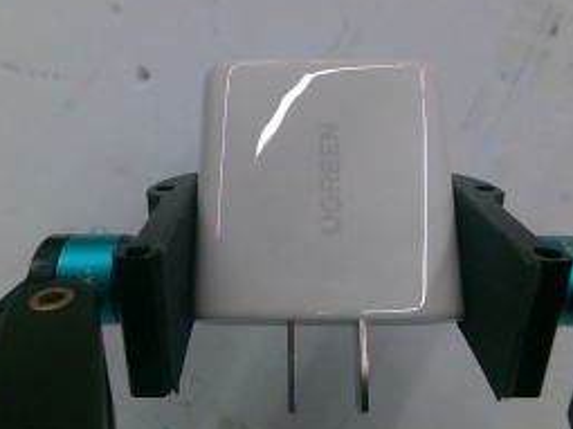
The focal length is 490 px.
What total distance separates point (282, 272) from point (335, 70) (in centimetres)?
4.2

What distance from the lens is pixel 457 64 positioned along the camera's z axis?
0.175 m

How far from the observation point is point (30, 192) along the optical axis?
0.155 metres

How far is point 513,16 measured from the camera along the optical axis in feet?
0.598

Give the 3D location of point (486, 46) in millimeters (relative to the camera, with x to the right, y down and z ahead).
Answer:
(73, -62, 178)

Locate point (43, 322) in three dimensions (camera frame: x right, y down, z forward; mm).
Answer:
(-33, 14, 65)

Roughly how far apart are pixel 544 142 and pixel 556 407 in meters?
0.084

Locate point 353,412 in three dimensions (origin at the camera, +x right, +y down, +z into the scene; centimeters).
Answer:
(1.8, 5.4, 13.5)

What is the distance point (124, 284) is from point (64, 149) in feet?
0.345

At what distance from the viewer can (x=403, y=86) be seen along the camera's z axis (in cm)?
9.8

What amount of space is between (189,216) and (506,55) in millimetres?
142

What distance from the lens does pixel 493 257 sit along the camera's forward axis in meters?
0.084

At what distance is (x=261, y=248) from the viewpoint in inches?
3.64

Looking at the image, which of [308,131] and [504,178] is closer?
[308,131]

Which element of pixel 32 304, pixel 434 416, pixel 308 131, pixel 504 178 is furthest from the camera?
pixel 504 178

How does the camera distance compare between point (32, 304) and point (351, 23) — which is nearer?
point (32, 304)

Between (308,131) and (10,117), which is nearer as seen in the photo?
(308,131)

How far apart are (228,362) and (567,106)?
0.467 ft

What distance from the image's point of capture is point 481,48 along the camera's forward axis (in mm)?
177

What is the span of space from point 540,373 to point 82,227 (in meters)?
0.129

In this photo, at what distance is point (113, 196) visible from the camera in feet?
0.509

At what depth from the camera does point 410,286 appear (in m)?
0.090

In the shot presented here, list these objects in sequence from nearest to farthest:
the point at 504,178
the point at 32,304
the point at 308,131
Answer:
the point at 32,304 < the point at 308,131 < the point at 504,178
